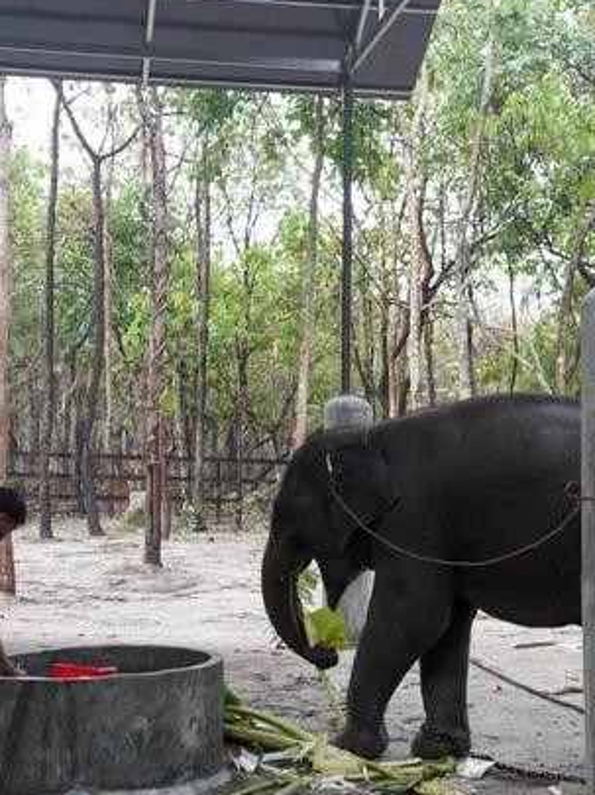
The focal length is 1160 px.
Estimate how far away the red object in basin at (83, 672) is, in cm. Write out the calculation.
Edges: (49, 671), (118, 671)
Physical size ≈ 31.6 cm
Size in pixels = 118 - 49 = 69 px
Distance = focal length × physical size / size in pixels = 1160 × 31.6 / 69 = 531.2 cm
